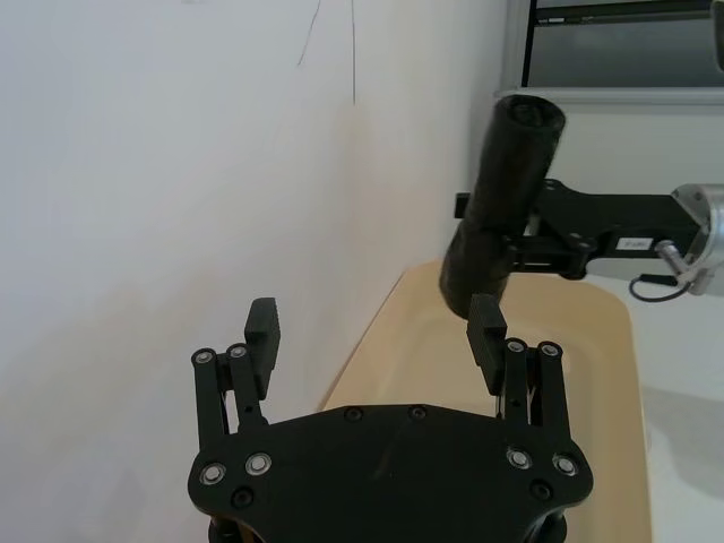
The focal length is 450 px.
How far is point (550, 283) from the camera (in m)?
0.536
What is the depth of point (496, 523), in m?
0.090
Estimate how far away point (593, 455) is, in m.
0.398
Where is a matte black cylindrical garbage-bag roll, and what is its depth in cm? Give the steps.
Position in the image: (499, 217)
Edges: (470, 197), (528, 217)
Apparent span = sqrt((528 - 470)**2 + (217 - 197)**2) = 61 px
Real span ~ 3.5 cm
Depth = focal length * real span / apparent span = 450 * 3.5 / 61 = 25.8 cm
